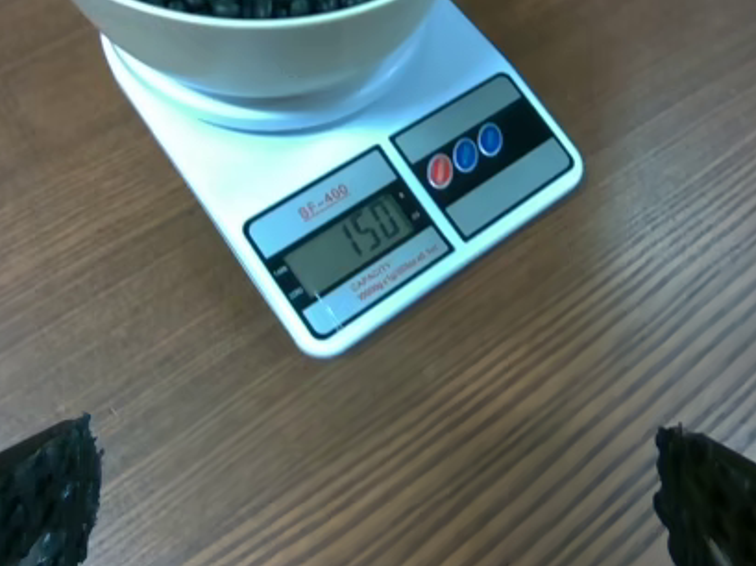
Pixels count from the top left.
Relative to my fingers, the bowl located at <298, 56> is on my left.
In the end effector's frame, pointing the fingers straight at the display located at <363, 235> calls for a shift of 0.011 m to the left and 0.031 m down.
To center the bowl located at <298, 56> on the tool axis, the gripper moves 0.029 m to the left and 0.043 m up.
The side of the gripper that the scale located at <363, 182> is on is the left.
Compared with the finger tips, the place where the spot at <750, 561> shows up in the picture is lower.
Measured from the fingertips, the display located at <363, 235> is 0.152 m away.
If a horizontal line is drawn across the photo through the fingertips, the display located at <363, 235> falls above it.
